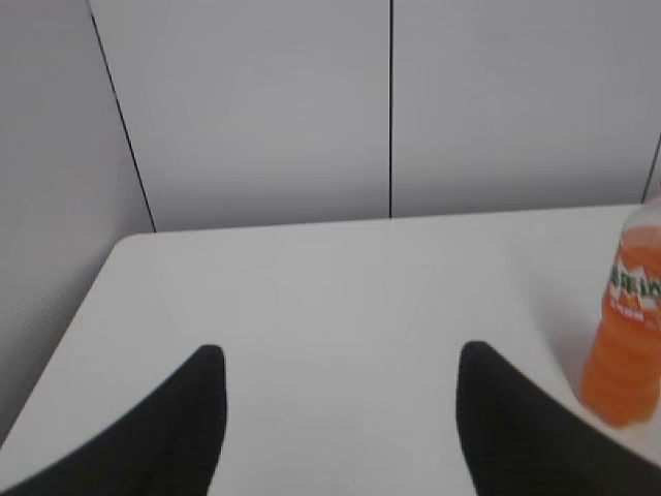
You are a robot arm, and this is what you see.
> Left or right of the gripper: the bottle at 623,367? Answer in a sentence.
Compared with the jaws, the bottle at 623,367 is off to the right.
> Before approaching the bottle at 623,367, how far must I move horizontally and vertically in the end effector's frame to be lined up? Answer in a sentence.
In the gripper's frame, pointing the fingers straight at the bottle at 623,367 calls for a shift of 234 mm to the right and 177 mm down.
